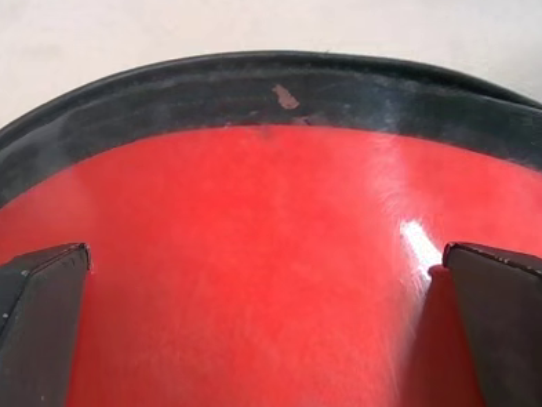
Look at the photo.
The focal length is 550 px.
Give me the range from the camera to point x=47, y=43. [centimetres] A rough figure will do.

about 16 centimetres

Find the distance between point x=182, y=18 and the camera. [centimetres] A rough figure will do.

about 17 centimetres

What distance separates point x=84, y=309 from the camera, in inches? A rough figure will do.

about 4 inches

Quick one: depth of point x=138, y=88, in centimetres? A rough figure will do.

about 13 centimetres

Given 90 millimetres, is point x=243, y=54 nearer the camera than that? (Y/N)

N

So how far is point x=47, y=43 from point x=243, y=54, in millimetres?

about 67 millimetres

